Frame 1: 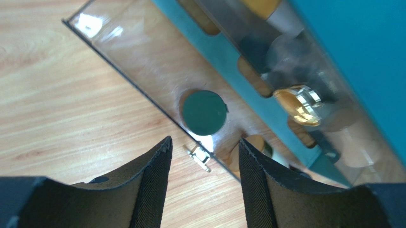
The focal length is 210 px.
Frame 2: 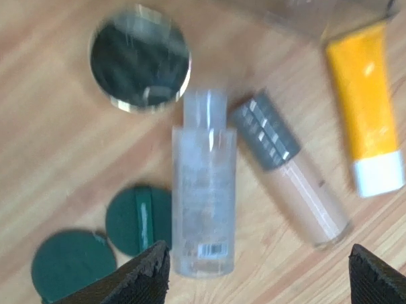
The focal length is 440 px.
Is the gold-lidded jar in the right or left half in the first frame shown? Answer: Right.
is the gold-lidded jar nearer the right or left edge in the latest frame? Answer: Left.
